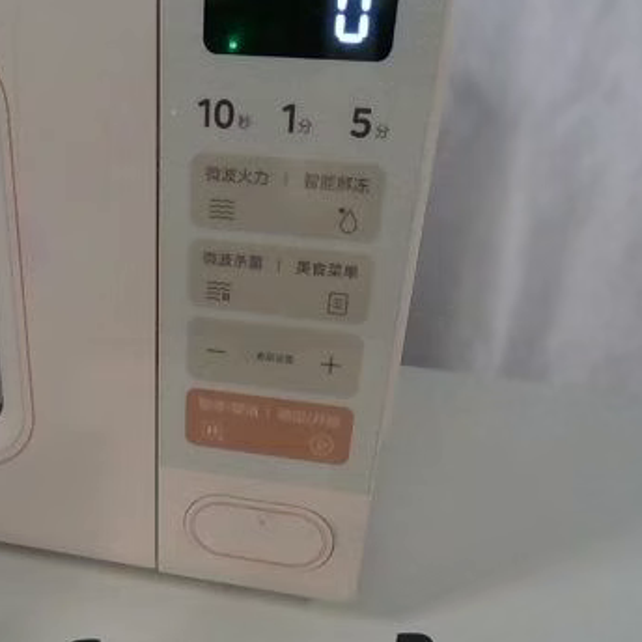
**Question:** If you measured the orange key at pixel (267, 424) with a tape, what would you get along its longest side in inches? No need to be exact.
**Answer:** 2 inches

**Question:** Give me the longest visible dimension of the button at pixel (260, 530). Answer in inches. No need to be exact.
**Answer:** 2 inches

